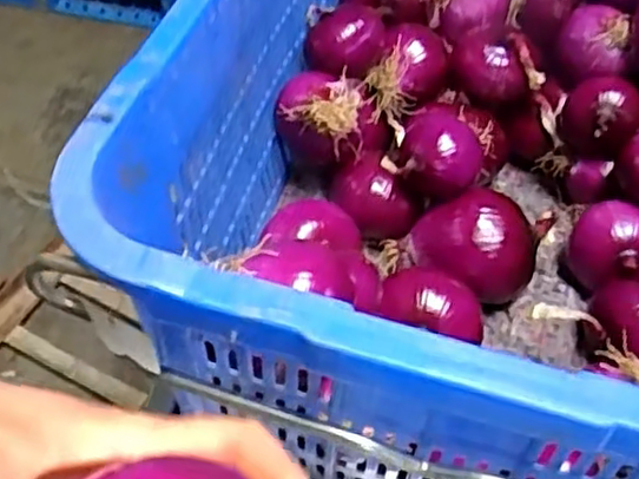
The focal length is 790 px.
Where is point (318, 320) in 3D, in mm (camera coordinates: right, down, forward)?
(0, 35, 351)

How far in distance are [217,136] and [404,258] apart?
0.655 ft

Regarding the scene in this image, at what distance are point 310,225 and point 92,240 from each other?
0.301m

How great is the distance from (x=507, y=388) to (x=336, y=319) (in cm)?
7.9

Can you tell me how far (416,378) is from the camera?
348 mm

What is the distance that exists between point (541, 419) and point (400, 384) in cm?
6.2

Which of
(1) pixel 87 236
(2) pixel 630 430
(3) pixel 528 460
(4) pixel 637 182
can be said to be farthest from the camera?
(4) pixel 637 182

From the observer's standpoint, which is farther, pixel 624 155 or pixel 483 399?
pixel 624 155

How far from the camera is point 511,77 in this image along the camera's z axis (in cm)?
70.4

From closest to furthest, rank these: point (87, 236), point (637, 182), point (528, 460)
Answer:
1. point (87, 236)
2. point (528, 460)
3. point (637, 182)

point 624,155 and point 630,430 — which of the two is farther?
point 624,155

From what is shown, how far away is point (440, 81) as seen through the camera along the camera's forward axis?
0.716 m

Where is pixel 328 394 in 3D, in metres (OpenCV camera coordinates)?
(0.006, 0.086, 0.451)

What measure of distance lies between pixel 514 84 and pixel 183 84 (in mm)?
357

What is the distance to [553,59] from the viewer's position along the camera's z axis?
71.7 cm

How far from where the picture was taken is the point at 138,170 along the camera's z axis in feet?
1.497

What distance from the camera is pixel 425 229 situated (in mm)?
655

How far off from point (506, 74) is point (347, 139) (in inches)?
6.64

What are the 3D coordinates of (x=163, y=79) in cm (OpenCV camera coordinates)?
(-8.7, -8.9, 44.2)

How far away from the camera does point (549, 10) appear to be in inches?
29.28

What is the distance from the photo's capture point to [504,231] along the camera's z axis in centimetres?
61.0

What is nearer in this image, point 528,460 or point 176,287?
point 176,287

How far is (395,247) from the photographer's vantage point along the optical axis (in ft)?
2.202
